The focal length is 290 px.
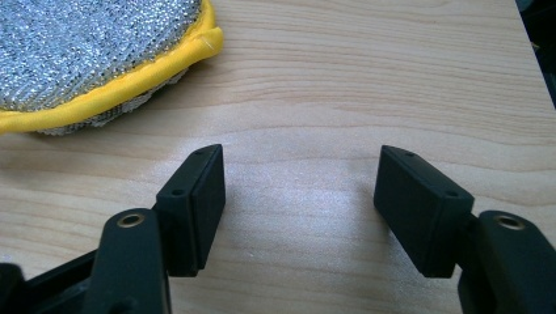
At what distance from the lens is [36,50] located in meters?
0.107

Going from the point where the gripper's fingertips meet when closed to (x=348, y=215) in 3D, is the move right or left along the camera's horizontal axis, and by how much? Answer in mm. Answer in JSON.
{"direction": "right", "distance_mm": 18}

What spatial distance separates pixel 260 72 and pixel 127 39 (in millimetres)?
58

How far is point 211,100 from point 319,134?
0.052 m

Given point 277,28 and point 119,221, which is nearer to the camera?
point 119,221

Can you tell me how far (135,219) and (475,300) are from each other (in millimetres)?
78

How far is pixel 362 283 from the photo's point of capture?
0.097 metres

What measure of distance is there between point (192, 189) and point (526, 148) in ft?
0.458

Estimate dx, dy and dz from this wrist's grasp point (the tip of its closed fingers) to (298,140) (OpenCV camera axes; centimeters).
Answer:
(0.0, -1.3, 1.0)

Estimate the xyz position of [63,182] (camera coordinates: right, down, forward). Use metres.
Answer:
(-0.085, 0.010, 0.112)

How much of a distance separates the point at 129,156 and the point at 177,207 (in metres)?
0.066

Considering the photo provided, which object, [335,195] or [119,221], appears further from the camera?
[335,195]

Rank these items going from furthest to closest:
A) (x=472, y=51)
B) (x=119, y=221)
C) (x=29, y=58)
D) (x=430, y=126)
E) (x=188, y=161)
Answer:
(x=472, y=51), (x=430, y=126), (x=29, y=58), (x=188, y=161), (x=119, y=221)

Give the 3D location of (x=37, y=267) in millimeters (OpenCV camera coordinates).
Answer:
(-83, 38, 98)

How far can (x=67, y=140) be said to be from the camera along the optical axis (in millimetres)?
121

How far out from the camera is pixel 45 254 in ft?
0.327

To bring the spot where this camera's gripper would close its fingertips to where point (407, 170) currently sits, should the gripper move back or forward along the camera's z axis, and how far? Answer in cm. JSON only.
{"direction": "back", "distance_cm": 3.4}

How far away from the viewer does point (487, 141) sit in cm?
12.4

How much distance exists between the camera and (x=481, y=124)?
0.128 metres

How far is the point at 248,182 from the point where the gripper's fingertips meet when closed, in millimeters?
21

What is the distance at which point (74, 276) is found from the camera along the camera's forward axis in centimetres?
6.1

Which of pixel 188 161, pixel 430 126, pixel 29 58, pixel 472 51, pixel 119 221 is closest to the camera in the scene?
pixel 119 221

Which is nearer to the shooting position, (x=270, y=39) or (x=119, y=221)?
(x=119, y=221)

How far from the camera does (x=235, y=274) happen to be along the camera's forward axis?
98 mm

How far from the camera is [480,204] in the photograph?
0.110 metres

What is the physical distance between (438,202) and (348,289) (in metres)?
0.048

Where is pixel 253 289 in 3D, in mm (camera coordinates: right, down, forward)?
(-8, 45, 95)
